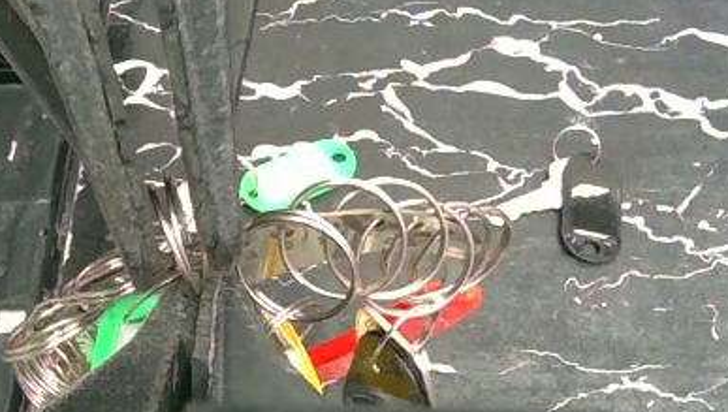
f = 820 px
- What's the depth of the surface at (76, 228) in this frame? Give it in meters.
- 0.301 meters
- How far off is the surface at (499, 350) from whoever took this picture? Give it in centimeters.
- 28.9 centimeters
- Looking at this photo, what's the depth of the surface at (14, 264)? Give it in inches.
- 11.4 inches
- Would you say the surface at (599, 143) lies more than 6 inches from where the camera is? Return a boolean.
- True
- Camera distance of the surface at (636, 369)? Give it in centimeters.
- 29.0 centimeters
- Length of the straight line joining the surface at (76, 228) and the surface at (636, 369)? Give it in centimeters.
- 20.6 centimeters
